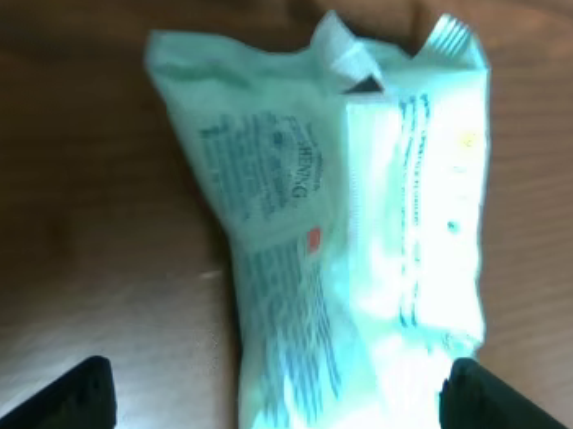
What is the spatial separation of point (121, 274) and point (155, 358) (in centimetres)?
2.4

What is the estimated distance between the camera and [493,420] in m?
0.076

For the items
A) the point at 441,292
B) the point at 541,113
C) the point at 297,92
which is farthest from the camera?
the point at 541,113

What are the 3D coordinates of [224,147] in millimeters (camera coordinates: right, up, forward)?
(-14, 15, 116)

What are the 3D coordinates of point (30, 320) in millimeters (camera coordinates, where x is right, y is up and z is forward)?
(-59, -25, 121)

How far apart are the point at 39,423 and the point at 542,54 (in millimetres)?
179

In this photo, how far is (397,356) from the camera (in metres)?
0.132

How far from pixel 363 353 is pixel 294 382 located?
1.8cm

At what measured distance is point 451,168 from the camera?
12.9 cm

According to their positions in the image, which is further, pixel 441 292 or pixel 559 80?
pixel 559 80

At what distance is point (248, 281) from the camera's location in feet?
0.416

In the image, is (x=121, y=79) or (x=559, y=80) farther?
(x=559, y=80)

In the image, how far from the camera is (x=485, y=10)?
0.165 m

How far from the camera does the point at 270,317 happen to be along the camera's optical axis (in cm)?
12.5

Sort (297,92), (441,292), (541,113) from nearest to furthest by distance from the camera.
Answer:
(297,92) < (441,292) < (541,113)

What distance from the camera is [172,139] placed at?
0.130 metres

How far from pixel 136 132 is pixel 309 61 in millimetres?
45

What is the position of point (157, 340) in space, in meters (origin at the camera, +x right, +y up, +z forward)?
(-0.033, -0.032, 0.134)

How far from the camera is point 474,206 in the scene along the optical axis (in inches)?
5.37

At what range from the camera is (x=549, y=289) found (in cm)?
19.0

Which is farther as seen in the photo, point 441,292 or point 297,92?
point 441,292

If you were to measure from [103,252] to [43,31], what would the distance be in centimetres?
5.2

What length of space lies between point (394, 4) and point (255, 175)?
7.2 cm
